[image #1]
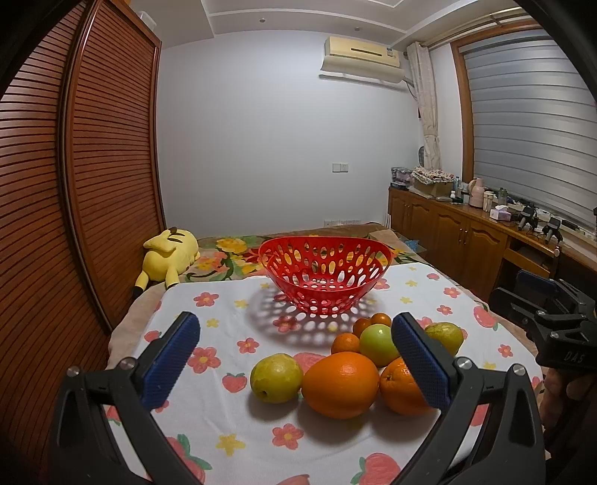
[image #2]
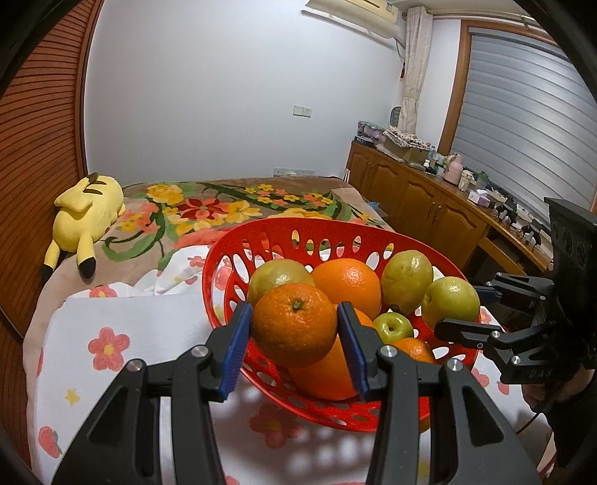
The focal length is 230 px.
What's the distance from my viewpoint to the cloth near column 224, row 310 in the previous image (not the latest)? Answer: 416 millimeters
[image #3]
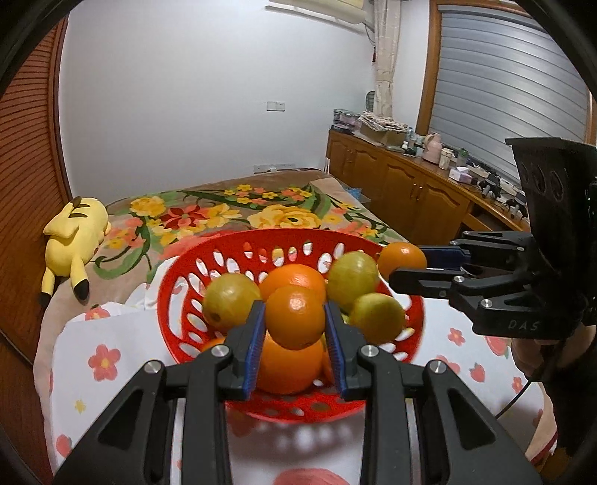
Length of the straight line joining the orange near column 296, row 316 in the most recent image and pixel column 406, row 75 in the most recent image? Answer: 2307 millimeters
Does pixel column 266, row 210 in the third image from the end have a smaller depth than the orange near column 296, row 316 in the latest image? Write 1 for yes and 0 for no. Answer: 0
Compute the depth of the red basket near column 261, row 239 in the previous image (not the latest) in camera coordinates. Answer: 240 millimeters
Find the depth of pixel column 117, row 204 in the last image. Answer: 920 millimeters
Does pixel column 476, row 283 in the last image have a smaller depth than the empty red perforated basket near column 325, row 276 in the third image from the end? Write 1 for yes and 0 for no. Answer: 1
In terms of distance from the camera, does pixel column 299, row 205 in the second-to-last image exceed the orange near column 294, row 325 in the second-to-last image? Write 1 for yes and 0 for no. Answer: 1
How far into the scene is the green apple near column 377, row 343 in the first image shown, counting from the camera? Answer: 240 millimeters
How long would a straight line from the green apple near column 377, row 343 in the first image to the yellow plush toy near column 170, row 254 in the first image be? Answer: 975 millimeters
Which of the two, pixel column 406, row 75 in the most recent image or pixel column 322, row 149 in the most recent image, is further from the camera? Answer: pixel column 322, row 149 in the most recent image
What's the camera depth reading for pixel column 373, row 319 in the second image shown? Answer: 206 millimeters
